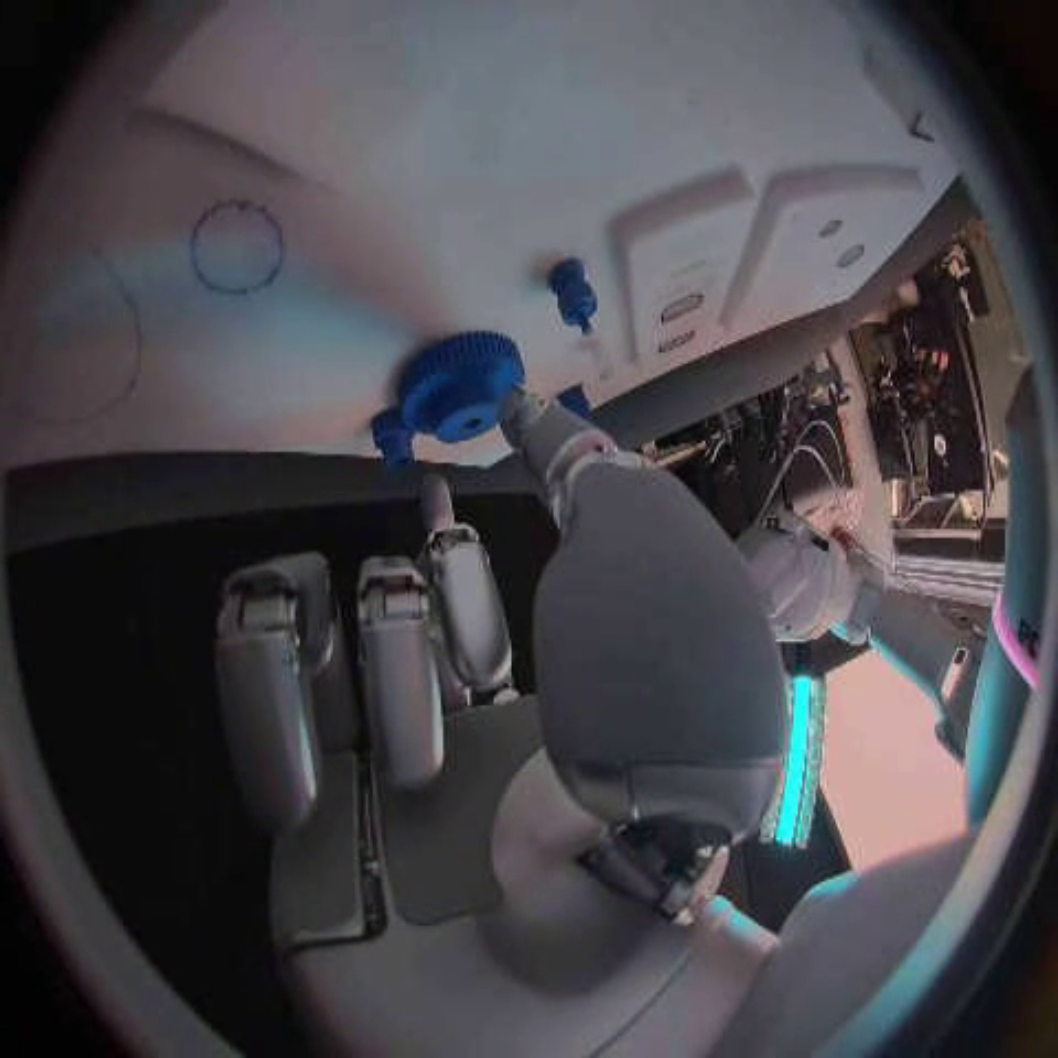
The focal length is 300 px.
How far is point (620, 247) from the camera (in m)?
0.087
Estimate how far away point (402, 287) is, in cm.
7.6
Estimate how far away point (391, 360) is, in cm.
10.4
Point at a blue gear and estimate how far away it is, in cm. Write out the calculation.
Pixel: (452, 391)
Opposite edges: (399, 407), (522, 366)
Size in the image = √((522 − 399)² + (407 − 366)²) = 130 px
Actual size ≈ 5.5 cm
Distance from the camera = focal length × actual size / size in the image = 300 × 5.5 / 130 = 12.7 cm
